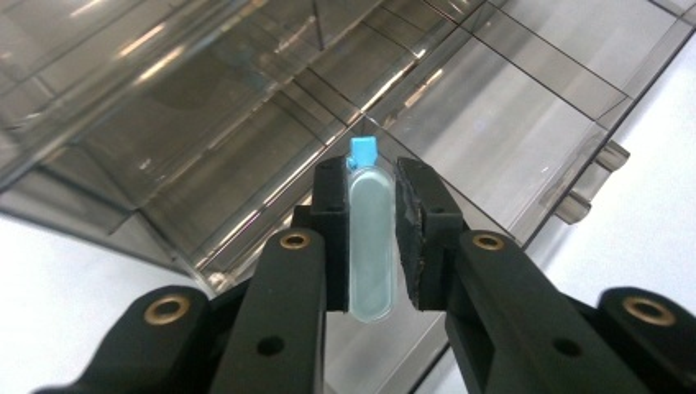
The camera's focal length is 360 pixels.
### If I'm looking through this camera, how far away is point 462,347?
7.4 cm.

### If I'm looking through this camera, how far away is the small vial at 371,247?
10.0 cm.

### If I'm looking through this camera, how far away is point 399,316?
15.0 cm.

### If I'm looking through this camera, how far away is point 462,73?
19.3 cm.

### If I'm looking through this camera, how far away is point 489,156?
17.5 cm.

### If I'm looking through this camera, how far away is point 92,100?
6.7 cm.

